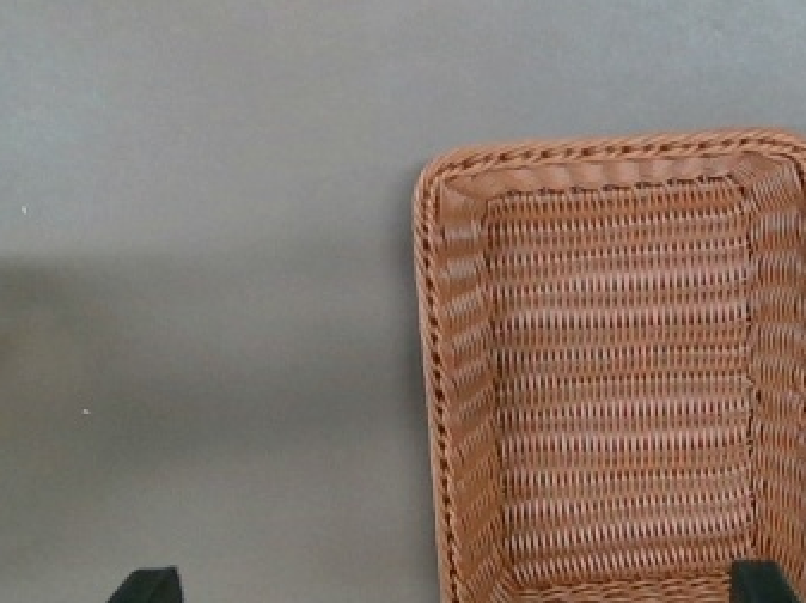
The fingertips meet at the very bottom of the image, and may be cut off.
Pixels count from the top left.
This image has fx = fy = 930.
How far forward is the basket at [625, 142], measured from the fingertips along where the gripper points in inches? Format: JSON
Answer: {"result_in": 16.0}
Is the pointing axis of your fingers within 2 in of the basket? Format: JSON
Answer: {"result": false}
